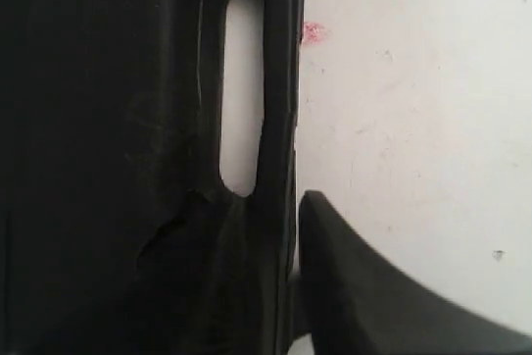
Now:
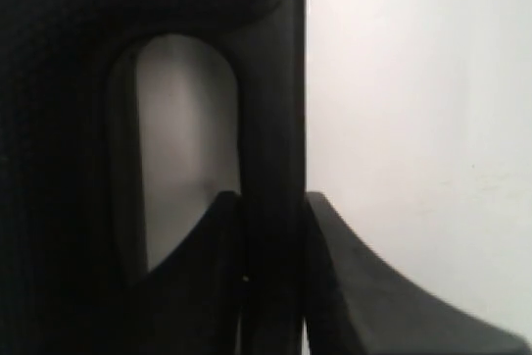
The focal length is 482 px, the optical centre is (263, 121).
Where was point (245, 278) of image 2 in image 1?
on the gripper
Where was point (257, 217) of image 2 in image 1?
on the gripper
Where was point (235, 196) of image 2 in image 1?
moved
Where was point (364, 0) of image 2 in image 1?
out of view
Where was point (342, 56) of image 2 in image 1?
out of view
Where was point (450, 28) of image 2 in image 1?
out of view
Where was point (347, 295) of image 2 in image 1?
on the gripper
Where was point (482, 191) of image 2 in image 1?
out of view
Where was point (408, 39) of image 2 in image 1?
out of view
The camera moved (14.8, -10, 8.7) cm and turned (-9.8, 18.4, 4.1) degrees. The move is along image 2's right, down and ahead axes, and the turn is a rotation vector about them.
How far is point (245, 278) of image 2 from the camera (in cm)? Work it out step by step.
Same point in image 1: it moves with the camera, so can't triangulate
Depth by eye ≈ 7.7 cm
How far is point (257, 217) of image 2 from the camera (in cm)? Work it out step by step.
Same point in image 1: it moves with the camera, so can't triangulate
Depth by eye ≈ 10.0 cm
